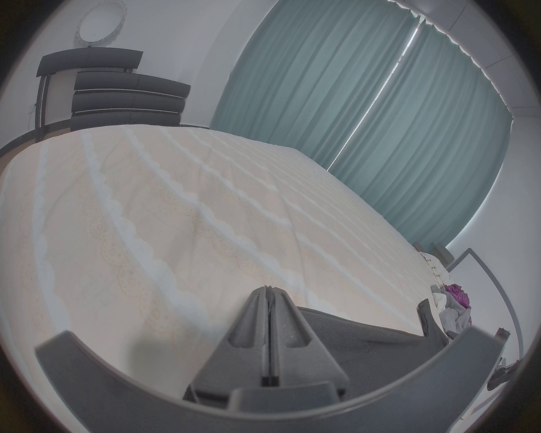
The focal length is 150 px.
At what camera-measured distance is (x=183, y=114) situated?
1.39 metres

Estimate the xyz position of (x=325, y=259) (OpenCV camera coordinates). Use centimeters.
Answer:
(7.7, 5.9, 19.0)

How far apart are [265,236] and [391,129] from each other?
1.56 metres

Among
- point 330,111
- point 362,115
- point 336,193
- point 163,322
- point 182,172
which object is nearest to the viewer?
point 163,322

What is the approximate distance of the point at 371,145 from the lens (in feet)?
3.52

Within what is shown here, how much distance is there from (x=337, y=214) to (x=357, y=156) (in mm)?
1167

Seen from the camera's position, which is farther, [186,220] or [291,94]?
[291,94]

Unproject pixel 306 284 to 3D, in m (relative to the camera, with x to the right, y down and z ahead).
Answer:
(0.039, 0.070, 0.142)

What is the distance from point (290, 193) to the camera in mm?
299

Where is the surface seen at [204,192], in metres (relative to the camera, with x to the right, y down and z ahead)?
(-0.081, -0.030, 0.173)

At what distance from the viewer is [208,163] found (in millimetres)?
234

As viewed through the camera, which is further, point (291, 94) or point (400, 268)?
point (291, 94)

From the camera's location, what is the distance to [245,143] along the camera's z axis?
1.504ft

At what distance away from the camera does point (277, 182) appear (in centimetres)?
31.0

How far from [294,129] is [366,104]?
769mm

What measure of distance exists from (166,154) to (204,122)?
2.09 meters

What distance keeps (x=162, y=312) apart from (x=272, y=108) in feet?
6.09

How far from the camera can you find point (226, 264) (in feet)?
0.39

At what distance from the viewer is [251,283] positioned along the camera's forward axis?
4.53 inches

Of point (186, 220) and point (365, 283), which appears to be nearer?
point (186, 220)

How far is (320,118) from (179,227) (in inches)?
62.93

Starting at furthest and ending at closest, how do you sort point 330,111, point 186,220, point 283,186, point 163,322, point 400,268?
1. point 330,111
2. point 400,268
3. point 283,186
4. point 186,220
5. point 163,322

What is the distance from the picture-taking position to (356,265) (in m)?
0.22
